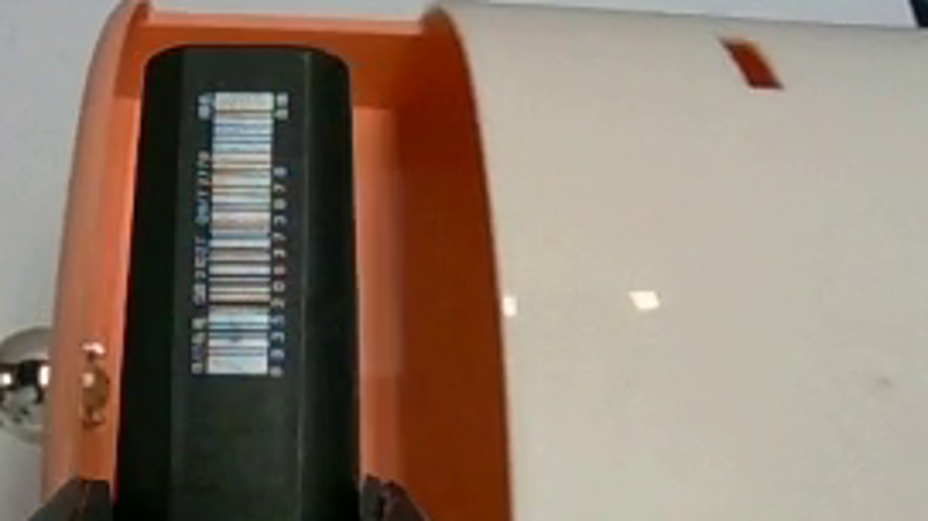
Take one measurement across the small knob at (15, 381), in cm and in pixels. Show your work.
True size ≈ 2.0 cm
Edges: (15, 334), (15, 437)
Apparent size = 437 - 334 = 103 px
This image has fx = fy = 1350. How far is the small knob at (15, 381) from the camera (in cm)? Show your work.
Distance = focal length × true size / apparent size = 1350 × 2.0 / 103 = 26.2 cm
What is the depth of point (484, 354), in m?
0.222
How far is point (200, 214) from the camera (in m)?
0.148
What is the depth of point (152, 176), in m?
0.152
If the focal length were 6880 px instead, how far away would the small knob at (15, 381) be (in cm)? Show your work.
Distance = focal length × true size / apparent size = 6880 × 2.0 / 103 = 133.6 cm
